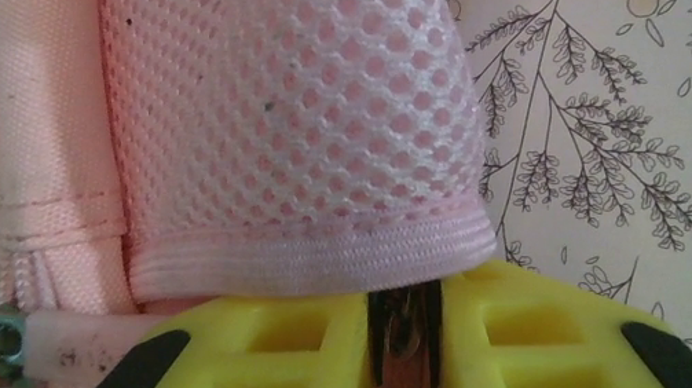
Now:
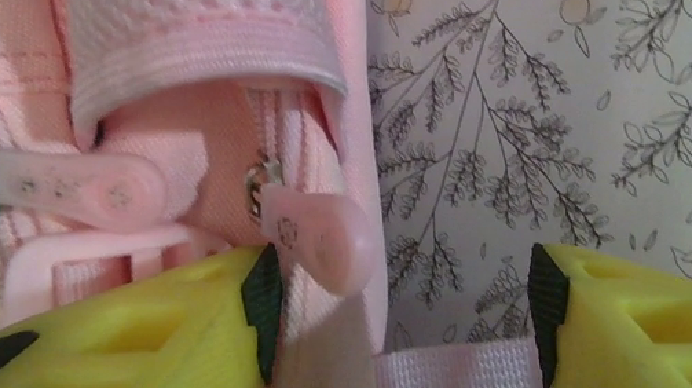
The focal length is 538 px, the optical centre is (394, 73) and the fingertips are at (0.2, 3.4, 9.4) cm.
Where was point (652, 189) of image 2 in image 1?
out of view
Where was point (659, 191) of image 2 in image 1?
out of view
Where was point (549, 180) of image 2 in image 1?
[633, 173]
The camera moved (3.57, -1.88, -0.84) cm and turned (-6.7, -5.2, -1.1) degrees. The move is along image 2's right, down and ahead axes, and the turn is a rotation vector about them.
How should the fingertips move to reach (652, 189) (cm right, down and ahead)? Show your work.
In image 1: out of view, so can't triangulate
Estimated depth ~ 13.7 cm
Right of the camera = (x - centre x) * depth / focal length = (652 - 394) * 13.7 / 538 = 6.6 cm
Down from the camera = (y - centre y) * depth / focal length = (189 - 73) * 13.7 / 538 = 3.0 cm
From the fingertips = (right, down, depth) - fingertips = (6.6, 3.0, 13.7) - (0.2, 3.4, 9.4) = (6.4, -0.4, 4.3) cm
Between the fingers? no
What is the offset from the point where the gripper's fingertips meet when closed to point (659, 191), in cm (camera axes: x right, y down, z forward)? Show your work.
In image 1: out of view, so can't triangulate
Estimated depth ~ 13.6 cm
Right of the camera = (x - centre x) * depth / focal length = (659 - 394) * 13.6 / 538 = 6.7 cm
Down from the camera = (y - centre y) * depth / focal length = (191 - 73) * 13.6 / 538 = 3.0 cm
From the fingertips = (right, down, depth) - fingertips = (6.7, 3.0, 13.6) - (0.2, 3.4, 9.4) = (6.5, -0.4, 4.2) cm
Between the fingers? no
